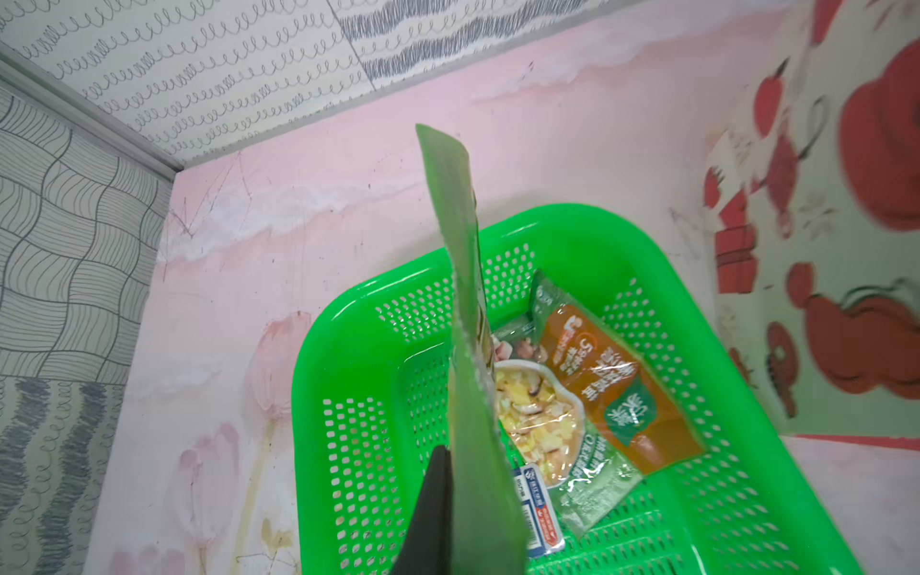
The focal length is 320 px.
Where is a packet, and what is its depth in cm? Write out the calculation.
Position in the image: (595, 364)
Edges: (577, 396), (634, 350)
Size in the image = sqrt((634 - 577)^2 + (396 - 350)^2) = 73 px
Actual size: about 5.4 cm
Distance = focal length * actual size / size in the image = 320 * 5.4 / 73 = 23.7 cm
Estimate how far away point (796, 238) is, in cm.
17.1
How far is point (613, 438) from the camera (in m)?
0.235
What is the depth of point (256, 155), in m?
0.490
